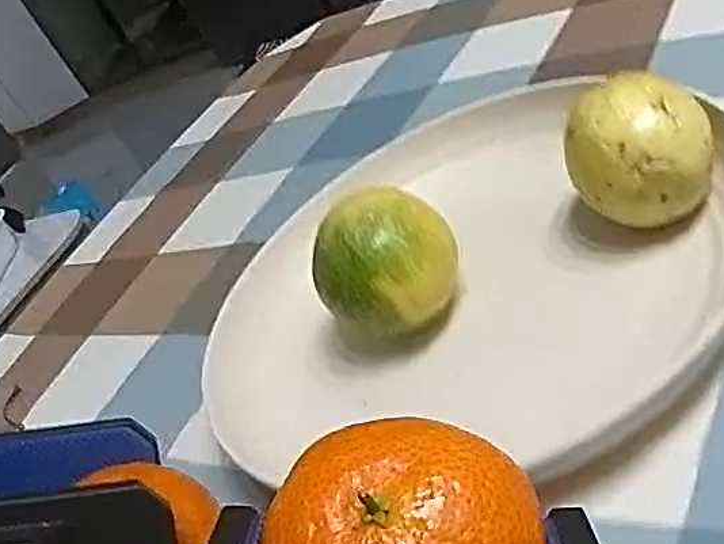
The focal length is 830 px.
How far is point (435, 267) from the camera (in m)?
0.261
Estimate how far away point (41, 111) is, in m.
3.286
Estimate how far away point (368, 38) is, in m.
0.568
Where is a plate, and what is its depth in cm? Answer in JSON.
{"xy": [576, 328], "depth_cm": 24.8}
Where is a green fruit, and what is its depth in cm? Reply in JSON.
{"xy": [388, 255], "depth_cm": 25.6}
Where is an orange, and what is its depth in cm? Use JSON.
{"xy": [403, 531], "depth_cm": 10.4}
